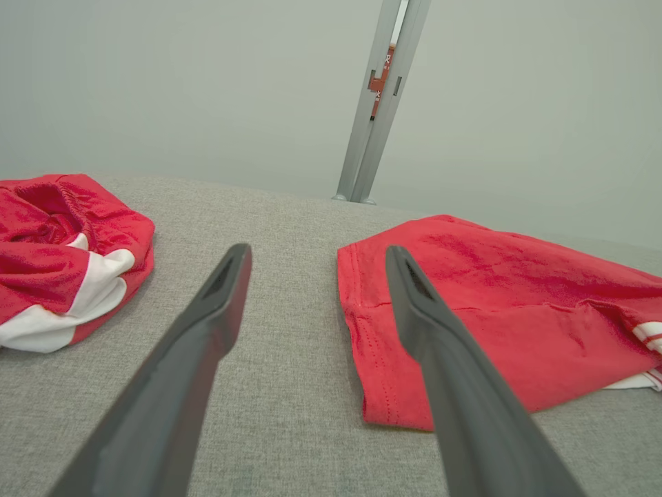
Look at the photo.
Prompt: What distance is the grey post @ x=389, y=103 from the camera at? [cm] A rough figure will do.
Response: 67

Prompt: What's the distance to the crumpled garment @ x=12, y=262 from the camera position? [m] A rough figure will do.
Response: 0.17

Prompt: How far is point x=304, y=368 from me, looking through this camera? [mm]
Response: 213

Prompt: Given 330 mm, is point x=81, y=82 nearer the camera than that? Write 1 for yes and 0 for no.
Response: 0

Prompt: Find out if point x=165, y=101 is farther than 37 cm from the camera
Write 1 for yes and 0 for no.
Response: 1

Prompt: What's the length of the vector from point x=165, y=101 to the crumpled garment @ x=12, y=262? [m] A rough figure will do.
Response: 0.54

